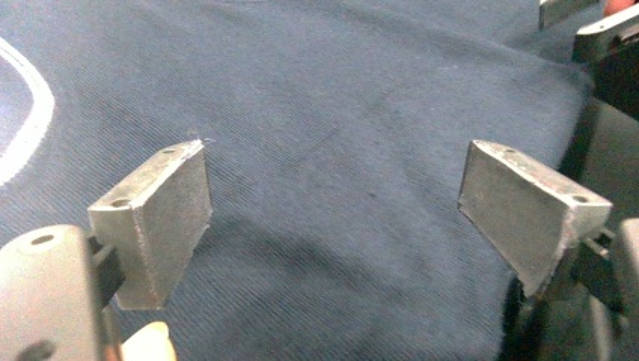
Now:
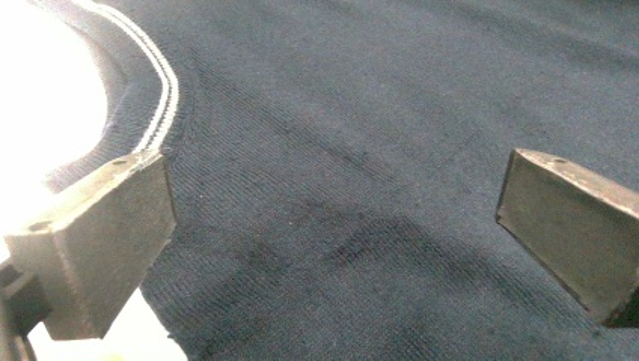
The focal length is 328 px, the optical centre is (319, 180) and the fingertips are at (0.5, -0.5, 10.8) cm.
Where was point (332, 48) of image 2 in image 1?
[218, 58]
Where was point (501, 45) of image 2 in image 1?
[383, 44]
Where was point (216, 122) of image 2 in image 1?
[88, 139]
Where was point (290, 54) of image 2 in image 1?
[175, 67]
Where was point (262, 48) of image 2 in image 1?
[149, 63]
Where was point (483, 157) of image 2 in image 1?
[337, 153]
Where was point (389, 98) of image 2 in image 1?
[263, 103]
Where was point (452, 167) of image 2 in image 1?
[306, 165]
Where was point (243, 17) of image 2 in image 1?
[136, 33]
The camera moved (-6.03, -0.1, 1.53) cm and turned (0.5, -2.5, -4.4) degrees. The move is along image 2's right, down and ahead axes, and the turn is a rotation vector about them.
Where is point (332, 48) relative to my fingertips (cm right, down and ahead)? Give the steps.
Match in image 1: (218, 58)
Lens distortion: small
Corrected for the turn = (218, 58) rotated by (-0.5, 2.5, 4.4) degrees = (243, 56)
Disparity in x = 243 - 332 = -89 px
Pixels from centre = 243 - 319 = -76 px
Depth = (focal length * move right - pixels from centre * move ahead) / disparity = (328 * (-6.03) - (-76) * 1.53) / (-89) = (-1977.84 - (-116.28)) / (-89) = -1861.56 / (-89) = 20.9 cm
Right of the camera = (x - centre x) * depth / focal length = (332 - 319) * 20.9 / 328 = 0.8 cm
Down from the camera = (y - centre y) * depth / focal length = (48 - 180) * 20.9 / 328 = -8.4 cm
From the fingertips = (right, down, depth) - fingertips = (0.8, -8.4, 20.9) - (0.5, -0.5, 10.8) = (0.3, -7.9, 10.1) cm
Would the fingertips close on that exact spot? no
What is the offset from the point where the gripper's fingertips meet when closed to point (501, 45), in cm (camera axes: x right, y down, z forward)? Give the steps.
Match in image 1: (383, 44)
Lens distortion: small
Corrected for the turn = (383, 44) rotated by (-0.5, 2.5, 4.4) degrees = (408, 52)
Disparity in x = 408 - 501 = -93 px
Pixels from centre = 408 - 319 = 89 px
Depth = (focal length * move right - pixels from centre * move ahead) / disparity = (328 * (-6.03) - 89 * 1.53) / (-93) = (-1977.84 - 136.17) / (-93) = -2114.01 / (-93) = 22.7 cm
Right of the camera = (x - centre x) * depth / focal length = (501 - 319) * 22.7 / 328 = 12.6 cm
Down from the camera = (y - centre y) * depth / focal length = (45 - 180) * 22.7 / 328 = -9.3 cm
From the fingertips = (right, down, depth) - fingertips = (12.6, -9.3, 22.7) - (0.5, -0.5, 10.8) = (12.1, -8.8, 11.9) cm
Would the fingertips close on that exact spot? no
